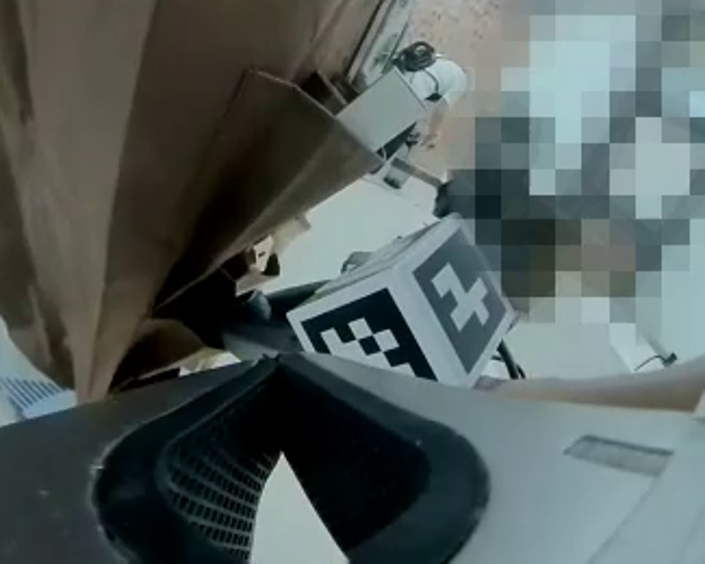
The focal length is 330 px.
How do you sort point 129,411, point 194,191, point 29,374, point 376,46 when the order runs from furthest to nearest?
point 29,374, point 376,46, point 194,191, point 129,411

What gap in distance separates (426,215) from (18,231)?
269.2cm

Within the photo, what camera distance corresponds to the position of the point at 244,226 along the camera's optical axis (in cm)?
17.1

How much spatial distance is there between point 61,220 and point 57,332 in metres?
0.34

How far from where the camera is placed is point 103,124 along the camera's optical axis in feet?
0.31

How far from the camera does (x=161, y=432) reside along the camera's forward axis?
0.07 m

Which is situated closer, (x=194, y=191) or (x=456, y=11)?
(x=194, y=191)

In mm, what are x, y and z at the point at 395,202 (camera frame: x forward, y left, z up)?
(2554, -351, 600)

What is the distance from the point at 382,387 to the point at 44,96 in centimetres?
21.1

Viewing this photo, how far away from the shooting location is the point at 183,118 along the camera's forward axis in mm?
105

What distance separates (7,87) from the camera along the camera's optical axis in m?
0.11

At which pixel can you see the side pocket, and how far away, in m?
(265,174), 0.153 m

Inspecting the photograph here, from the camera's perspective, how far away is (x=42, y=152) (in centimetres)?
13.6

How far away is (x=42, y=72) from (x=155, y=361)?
25.1 centimetres

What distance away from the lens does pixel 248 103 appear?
120 millimetres

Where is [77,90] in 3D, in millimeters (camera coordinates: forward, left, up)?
(93, 119, 79)

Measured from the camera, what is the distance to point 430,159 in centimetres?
322.7

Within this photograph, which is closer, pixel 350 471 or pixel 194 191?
pixel 350 471
